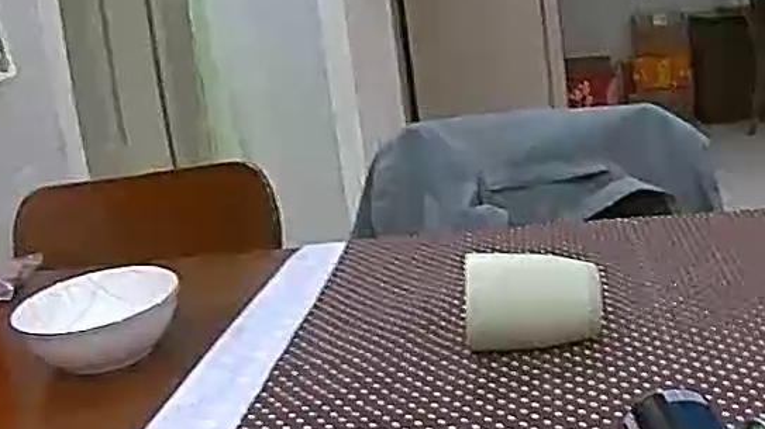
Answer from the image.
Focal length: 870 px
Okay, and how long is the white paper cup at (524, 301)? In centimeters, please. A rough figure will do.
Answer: 11 centimeters
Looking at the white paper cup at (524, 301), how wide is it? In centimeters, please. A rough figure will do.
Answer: 7 centimeters
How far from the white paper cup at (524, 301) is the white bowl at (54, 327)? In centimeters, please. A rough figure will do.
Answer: 45 centimeters
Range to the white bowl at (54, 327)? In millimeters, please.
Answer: 759 millimeters
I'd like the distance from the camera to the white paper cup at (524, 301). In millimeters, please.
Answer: 663 millimeters
